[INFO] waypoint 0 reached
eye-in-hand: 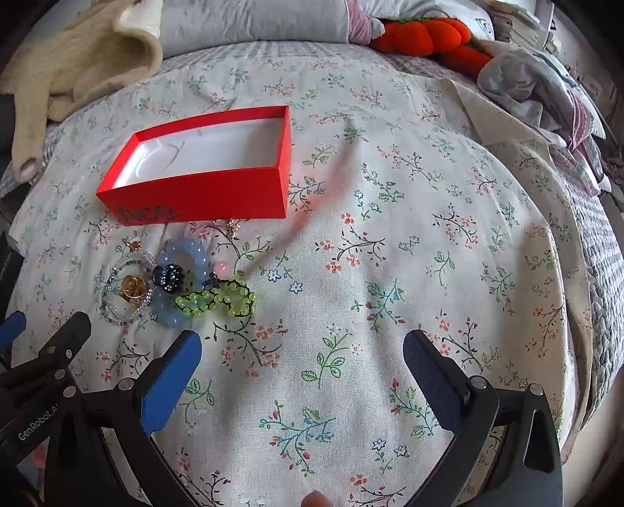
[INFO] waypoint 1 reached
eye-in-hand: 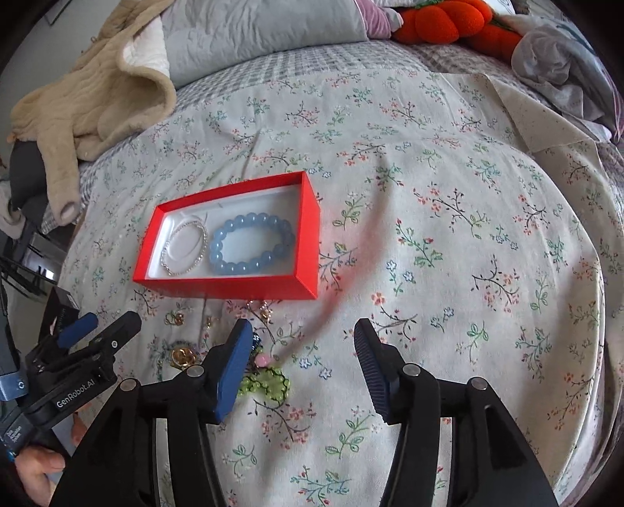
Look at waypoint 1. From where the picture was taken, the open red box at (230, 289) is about 7.5 inches away.
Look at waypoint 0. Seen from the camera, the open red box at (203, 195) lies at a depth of 6.7 inches.
